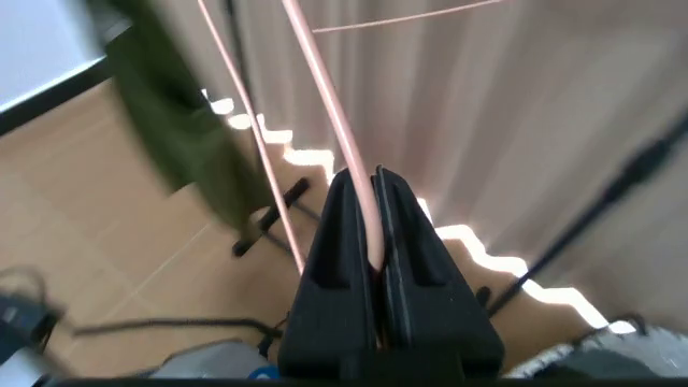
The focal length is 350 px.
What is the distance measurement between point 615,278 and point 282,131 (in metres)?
1.195

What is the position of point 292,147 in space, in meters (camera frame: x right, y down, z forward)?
(-0.187, -0.185, 1.368)

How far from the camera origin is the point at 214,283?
1.176 metres

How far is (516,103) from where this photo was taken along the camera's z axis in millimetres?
789

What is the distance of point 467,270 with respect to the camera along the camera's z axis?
3.727ft

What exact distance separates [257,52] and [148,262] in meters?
0.807

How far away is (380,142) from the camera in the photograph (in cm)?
112.2

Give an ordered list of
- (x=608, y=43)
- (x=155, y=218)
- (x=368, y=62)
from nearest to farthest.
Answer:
(x=608, y=43) < (x=368, y=62) < (x=155, y=218)

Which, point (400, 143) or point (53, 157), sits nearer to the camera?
point (400, 143)

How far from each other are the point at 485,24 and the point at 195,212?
3.674ft

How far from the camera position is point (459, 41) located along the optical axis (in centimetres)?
75.1

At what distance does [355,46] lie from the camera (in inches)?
34.85

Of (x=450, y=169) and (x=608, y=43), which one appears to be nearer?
(x=608, y=43)

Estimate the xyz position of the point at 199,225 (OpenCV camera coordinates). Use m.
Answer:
(-0.522, 0.110, 1.292)

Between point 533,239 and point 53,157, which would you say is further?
point 53,157

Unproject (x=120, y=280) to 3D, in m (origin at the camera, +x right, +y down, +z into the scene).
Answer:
(-0.746, 0.287, 1.181)

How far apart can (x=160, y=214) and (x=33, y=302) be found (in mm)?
451

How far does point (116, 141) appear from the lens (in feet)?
4.948

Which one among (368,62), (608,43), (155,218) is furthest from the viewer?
(155,218)

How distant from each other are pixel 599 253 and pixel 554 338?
11.05 inches

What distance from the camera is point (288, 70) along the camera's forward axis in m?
1.081

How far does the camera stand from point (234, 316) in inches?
43.79

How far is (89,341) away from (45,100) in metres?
1.229
